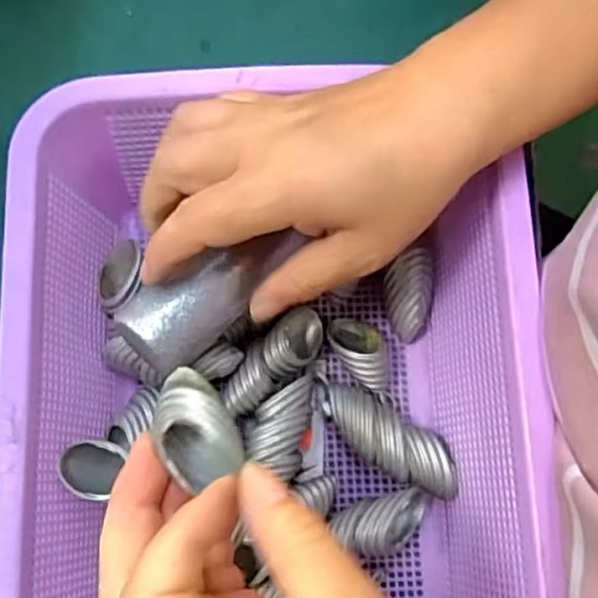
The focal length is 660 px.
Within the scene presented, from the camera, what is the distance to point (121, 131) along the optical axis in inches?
12.45

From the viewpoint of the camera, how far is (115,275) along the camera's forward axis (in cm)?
33.6

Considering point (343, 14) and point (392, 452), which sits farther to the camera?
point (343, 14)

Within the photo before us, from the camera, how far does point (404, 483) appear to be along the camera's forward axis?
1.022 feet

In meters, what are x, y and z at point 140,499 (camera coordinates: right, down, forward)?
(-0.049, 0.062, 0.196)

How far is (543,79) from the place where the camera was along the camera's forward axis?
25.6 centimetres

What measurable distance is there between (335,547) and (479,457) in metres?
0.152

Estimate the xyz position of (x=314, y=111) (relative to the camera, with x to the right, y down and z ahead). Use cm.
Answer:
(0.5, -7.0, 25.7)

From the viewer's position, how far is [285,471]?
31.0 centimetres

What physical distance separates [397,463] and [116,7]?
1.026ft

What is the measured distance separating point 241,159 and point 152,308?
0.242 ft

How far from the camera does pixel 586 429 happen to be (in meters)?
0.239

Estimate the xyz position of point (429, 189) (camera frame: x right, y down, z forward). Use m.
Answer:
(0.049, -0.040, 0.254)

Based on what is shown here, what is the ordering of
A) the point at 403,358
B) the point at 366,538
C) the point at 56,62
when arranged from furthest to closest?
the point at 56,62, the point at 403,358, the point at 366,538

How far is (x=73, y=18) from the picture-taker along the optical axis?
40.5 cm

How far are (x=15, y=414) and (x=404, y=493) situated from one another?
17.8 centimetres

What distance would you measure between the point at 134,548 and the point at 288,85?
0.689 feet

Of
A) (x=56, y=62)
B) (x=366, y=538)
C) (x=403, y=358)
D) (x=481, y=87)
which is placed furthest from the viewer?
(x=56, y=62)

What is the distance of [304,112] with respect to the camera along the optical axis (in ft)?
0.846

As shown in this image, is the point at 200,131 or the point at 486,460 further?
the point at 486,460

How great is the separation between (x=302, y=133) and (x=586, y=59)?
11.1 centimetres

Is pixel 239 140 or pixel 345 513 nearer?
pixel 239 140

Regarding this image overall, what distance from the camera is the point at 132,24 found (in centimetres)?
40.6
